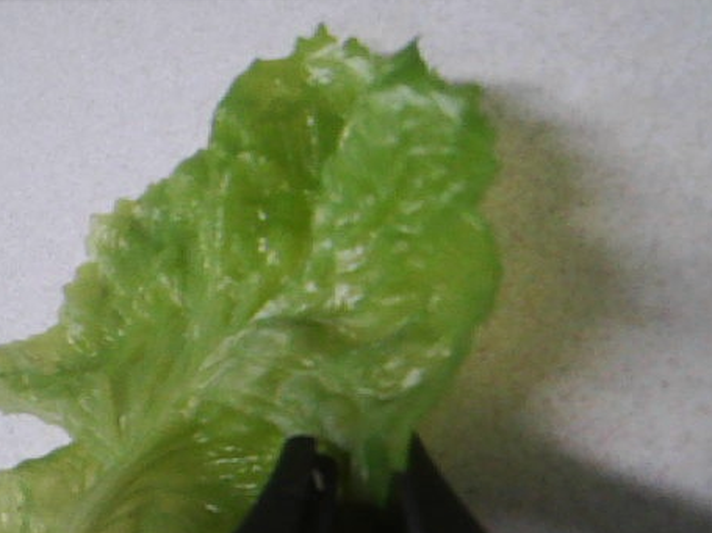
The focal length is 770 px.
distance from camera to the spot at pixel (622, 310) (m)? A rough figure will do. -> About 0.13 m.
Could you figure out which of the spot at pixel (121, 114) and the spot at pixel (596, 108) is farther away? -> The spot at pixel (121, 114).
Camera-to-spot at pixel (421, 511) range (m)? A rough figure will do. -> About 0.09 m.
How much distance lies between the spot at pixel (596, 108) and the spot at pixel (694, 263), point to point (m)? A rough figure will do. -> About 0.04 m.
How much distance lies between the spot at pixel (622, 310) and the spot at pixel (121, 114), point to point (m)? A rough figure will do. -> About 0.14 m.
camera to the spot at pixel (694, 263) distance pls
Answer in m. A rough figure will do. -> About 0.13 m.
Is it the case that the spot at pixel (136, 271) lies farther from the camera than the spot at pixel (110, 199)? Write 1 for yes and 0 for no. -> 0
